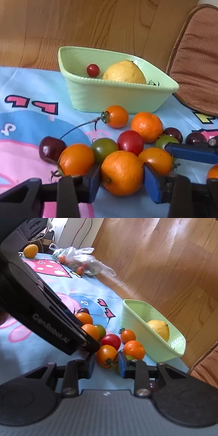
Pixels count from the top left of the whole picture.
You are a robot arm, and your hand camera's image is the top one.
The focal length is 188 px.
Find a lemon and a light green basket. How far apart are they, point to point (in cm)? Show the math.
Lemon: pixel (124, 72), depth ≈ 25.5 cm
Light green basket: pixel (119, 99), depth ≈ 23.7 cm
Gap across the image ≈ 4.1 cm
Depth gap = 25.5 − 23.7 = 1.8 cm
Total distance = √(gap across the image² + depth gap²) = √(4.1² + 1.8²) = 4.5 cm
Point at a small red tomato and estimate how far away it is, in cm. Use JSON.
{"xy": [92, 70], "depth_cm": 33.7}
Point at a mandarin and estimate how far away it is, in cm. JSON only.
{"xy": [121, 172], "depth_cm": 13.6}
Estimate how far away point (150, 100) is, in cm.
25.8
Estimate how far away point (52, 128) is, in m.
0.201
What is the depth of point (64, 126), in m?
0.208
